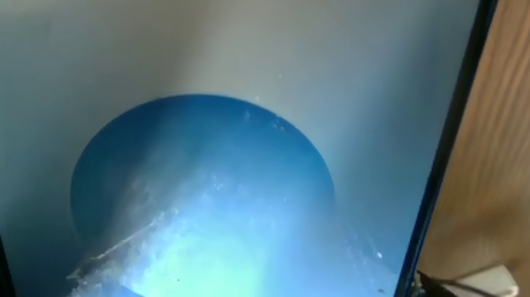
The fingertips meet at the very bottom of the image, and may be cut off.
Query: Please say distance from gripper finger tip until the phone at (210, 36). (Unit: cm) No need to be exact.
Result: 6
